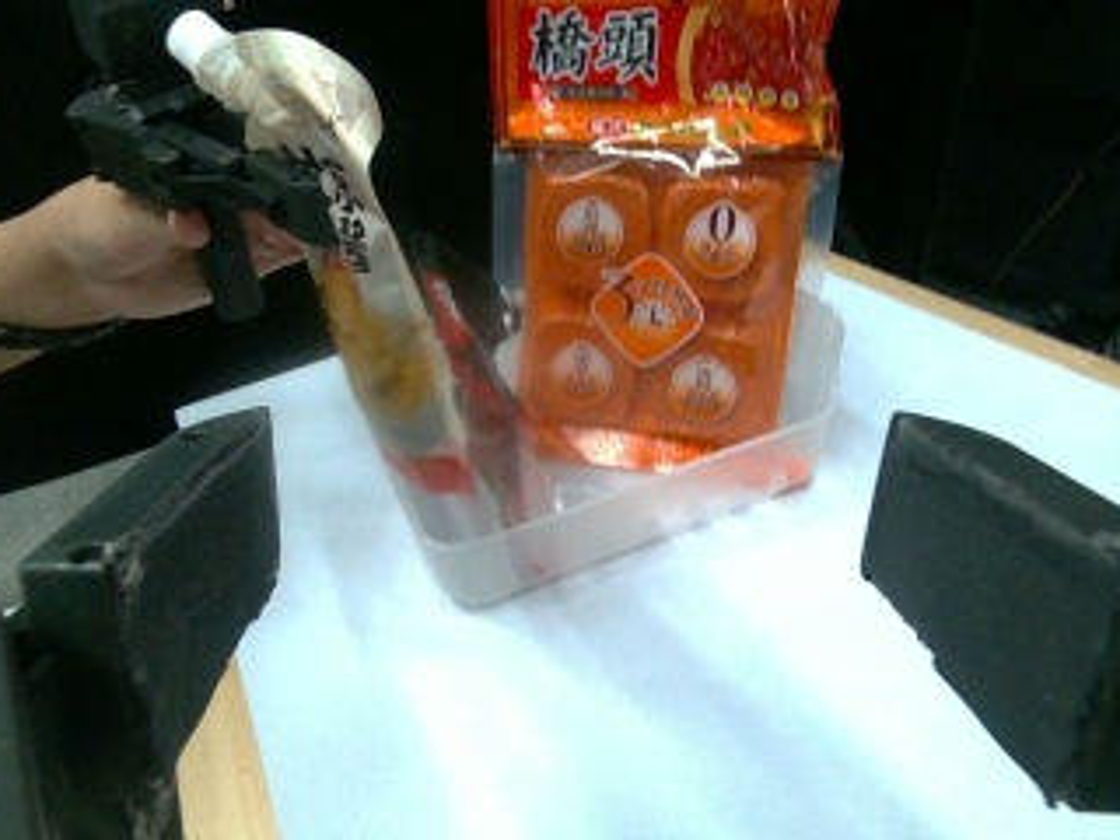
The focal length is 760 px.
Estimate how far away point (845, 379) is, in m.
0.48
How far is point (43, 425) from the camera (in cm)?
142.8
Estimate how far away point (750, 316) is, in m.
0.40
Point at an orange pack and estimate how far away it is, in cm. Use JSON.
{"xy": [663, 99], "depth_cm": 38.3}
